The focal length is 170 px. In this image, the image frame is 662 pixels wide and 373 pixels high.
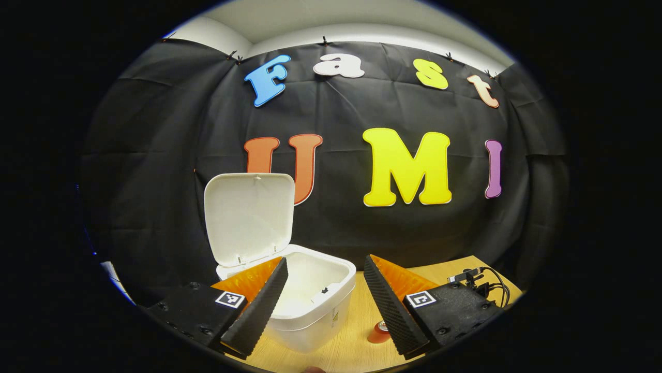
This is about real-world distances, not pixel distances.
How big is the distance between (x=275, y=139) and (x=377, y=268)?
58.1cm

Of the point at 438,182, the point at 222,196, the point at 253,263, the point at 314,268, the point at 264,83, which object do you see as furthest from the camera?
the point at 264,83

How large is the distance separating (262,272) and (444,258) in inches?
28.71

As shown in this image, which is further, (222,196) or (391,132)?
(391,132)

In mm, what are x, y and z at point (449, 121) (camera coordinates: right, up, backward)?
(467, 302, -470)

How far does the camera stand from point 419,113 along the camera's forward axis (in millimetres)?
490

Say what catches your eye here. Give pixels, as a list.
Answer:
- open bin [310, 306]

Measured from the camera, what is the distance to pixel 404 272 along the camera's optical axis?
0.099 metres

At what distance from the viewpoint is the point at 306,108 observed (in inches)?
21.99

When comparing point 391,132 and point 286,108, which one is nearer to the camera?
point 391,132

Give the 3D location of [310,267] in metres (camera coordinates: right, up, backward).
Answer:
(-0.044, -0.202, -0.340)

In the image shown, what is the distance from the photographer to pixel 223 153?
1.819 feet

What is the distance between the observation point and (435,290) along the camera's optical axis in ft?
0.201

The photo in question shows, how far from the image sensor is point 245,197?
9.56 inches

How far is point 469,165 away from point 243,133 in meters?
0.911

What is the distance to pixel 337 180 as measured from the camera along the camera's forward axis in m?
0.536

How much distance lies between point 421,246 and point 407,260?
0.089m

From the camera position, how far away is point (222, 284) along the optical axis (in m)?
0.076
